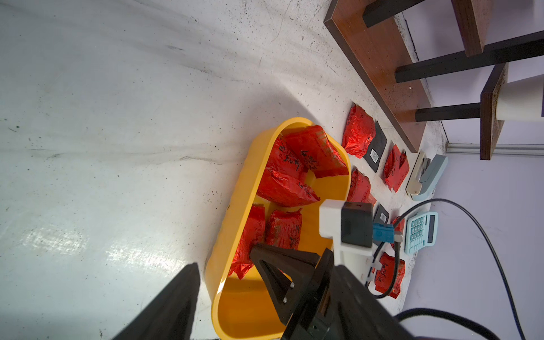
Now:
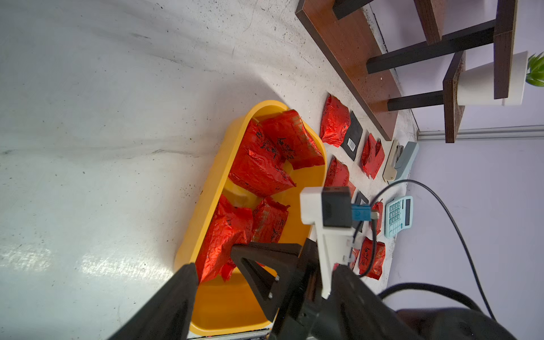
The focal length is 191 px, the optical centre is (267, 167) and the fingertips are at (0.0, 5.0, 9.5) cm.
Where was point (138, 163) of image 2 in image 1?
[167, 168]
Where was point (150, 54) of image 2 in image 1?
[183, 65]
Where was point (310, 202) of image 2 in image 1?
[329, 216]
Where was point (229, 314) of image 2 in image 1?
[253, 323]
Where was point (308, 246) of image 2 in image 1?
[326, 257]
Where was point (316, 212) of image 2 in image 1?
[335, 228]
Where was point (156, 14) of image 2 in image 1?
[191, 27]
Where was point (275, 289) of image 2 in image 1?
[290, 295]
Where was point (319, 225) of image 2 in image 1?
[337, 241]
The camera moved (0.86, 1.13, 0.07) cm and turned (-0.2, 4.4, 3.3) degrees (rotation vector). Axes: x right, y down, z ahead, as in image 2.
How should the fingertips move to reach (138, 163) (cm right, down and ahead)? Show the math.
Same point in image 1: (167, 168)
Lens distortion: small
Corrected for the turn = (167, 168) rotated by (0.2, -4.4, -3.3) degrees = (148, 174)
Shift in y = 174 - 163 = 11 px
Pixels from centre = 174 - 167 = 7 px
Depth = (focal length × move down - pixels from centre × move ahead) / shift = (191 × 1.13 - 7 × 0.07) / 11 = (215.83 - 0.49) / 11 = 215.34 / 11 = 19.6 cm
Right of the camera = (x - centre x) × depth / focal length = (138 - 267) × 19.6 / 191 = -13.2 cm
Down from the camera = (y - centre y) × depth / focal length = (163 - 167) × 19.6 / 191 = -0.4 cm
Offset = (right, down, depth) - fingertips = (-13.2, -0.4, 19.6) - (0.0, 5.0, 9.5) = (-13.2, -5.4, 10.1) cm
If I closed now, would that point be between the fingertips? no
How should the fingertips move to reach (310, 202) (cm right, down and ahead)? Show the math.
Same point in image 1: (329, 216)
Lens distortion: small
Corrected for the turn = (329, 216) rotated by (0.2, -4.4, -3.3) degrees = (316, 211)
Shift in y = 211 - 202 = 9 px, too small to triangulate
Depth by eye ≈ 17.5 cm
Right of the camera ≈ 3.9 cm
Down from the camera ≈ 3.0 cm
Offset = (right, down, depth) - fingertips = (3.9, 3.0, 17.5) - (0.0, 5.0, 9.5) = (3.9, -2.0, 8.0) cm
If I closed now, would that point be between the fingertips? no
